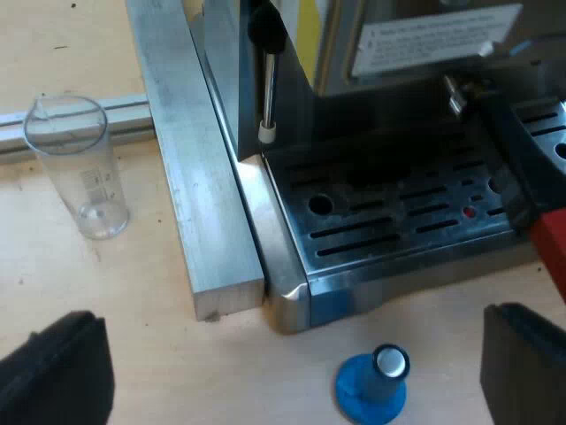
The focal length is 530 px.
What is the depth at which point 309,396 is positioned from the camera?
0.39 meters

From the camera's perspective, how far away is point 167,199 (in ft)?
1.52

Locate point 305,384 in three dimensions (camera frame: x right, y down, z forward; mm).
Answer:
(11, 116, 392)

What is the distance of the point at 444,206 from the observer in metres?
0.42

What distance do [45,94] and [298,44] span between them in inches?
14.53

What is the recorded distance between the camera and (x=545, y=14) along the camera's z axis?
0.742 ft

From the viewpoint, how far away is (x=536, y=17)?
8.88 inches

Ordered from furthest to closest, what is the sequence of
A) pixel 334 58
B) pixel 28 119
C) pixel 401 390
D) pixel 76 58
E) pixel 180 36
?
pixel 76 58 → pixel 180 36 → pixel 401 390 → pixel 28 119 → pixel 334 58

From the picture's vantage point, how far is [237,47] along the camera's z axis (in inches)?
13.69

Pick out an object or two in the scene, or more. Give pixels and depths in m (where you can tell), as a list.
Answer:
- bench (133, 291): 0.419 m
- espresso machine (398, 212): 0.410 m
- measuring glass (75, 165)
- blue tamper (370, 387): 0.351 m
- metal rail (189, 177): 0.416 m

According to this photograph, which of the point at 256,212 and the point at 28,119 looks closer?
the point at 28,119

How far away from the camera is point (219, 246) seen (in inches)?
15.26

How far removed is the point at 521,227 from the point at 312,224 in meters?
0.17

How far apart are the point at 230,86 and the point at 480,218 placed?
8.45 inches

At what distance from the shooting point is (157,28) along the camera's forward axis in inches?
19.61

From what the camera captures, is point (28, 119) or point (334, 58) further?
point (28, 119)

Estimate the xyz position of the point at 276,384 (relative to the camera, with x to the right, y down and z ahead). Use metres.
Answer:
(-0.010, 0.115, 0.391)

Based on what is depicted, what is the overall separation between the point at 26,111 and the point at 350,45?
0.40m
